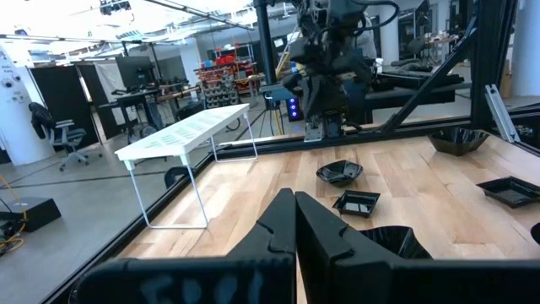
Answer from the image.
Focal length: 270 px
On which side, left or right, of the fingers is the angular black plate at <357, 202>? Right
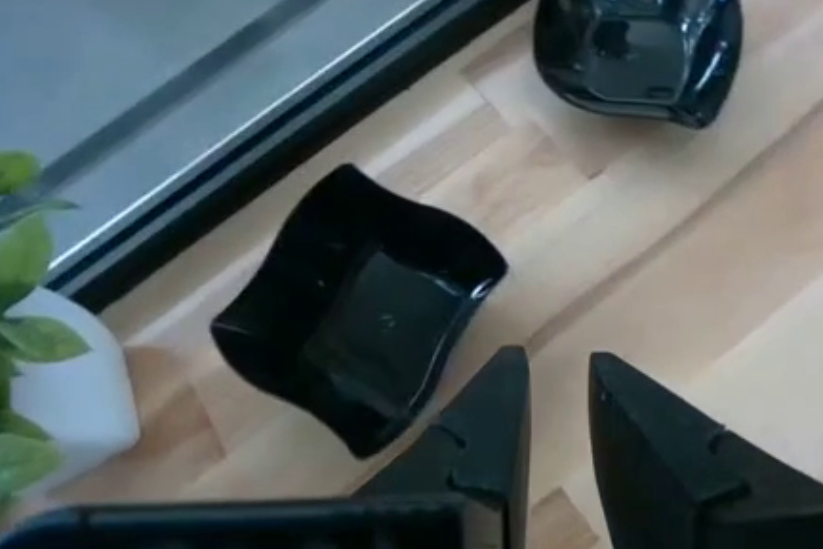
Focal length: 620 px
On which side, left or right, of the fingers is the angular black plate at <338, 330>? Left
